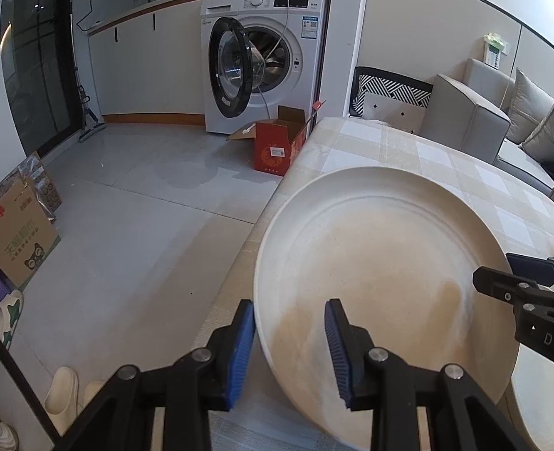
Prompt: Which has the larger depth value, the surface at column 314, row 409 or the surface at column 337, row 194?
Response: The surface at column 337, row 194

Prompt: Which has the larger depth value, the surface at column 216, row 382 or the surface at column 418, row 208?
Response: The surface at column 418, row 208

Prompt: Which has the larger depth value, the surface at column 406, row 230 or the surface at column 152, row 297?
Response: The surface at column 152, row 297

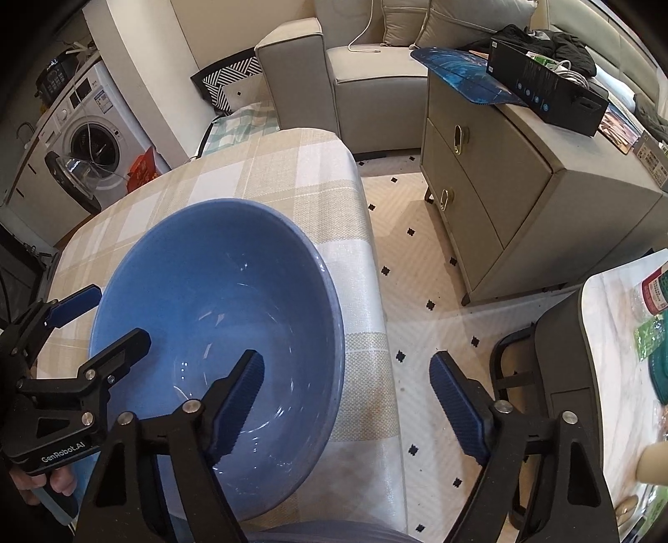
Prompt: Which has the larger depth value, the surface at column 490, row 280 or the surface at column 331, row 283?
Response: The surface at column 490, row 280

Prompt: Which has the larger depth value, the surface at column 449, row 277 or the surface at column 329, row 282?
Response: The surface at column 449, row 277

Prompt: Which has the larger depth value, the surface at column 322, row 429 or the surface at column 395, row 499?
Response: The surface at column 395, row 499

